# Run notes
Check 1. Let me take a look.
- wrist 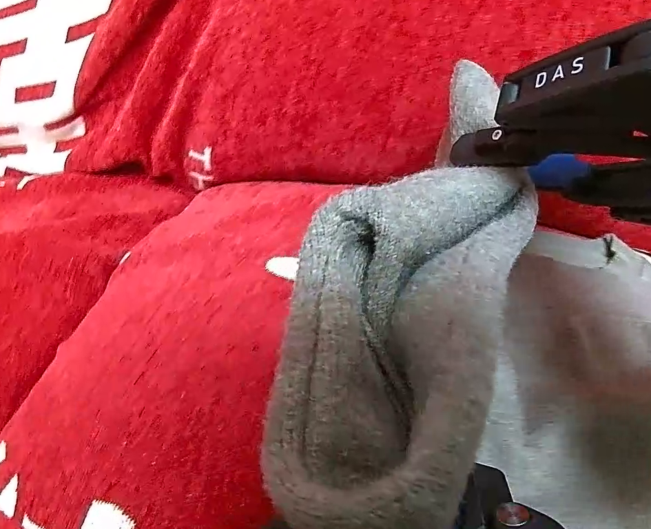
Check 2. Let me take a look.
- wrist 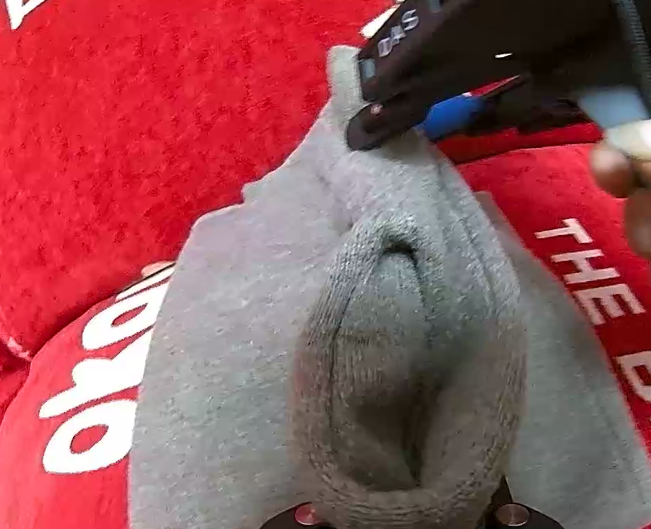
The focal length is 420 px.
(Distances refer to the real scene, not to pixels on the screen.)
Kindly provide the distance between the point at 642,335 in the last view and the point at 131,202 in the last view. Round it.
0.38 m.
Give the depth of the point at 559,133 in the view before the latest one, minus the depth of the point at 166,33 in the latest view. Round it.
-0.16 m.
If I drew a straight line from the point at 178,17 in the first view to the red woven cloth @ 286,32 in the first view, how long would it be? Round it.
0.12 m.
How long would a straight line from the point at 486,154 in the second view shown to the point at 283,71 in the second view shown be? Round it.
0.20 m.
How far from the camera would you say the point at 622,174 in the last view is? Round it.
0.08 m.
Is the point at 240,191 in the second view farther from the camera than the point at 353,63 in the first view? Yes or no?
Yes.
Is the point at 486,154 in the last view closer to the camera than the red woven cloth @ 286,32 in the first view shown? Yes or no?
No.
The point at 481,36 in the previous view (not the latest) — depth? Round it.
0.26 m.
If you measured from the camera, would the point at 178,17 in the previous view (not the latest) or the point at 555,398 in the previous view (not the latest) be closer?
The point at 555,398 in the previous view (not the latest).
